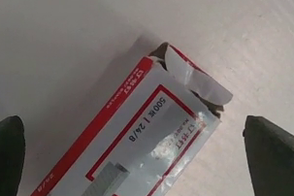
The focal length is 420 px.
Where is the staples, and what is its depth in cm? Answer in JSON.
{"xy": [128, 157], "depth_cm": 15.0}
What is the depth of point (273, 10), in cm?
18.4
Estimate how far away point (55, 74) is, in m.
0.15
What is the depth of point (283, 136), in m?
0.12
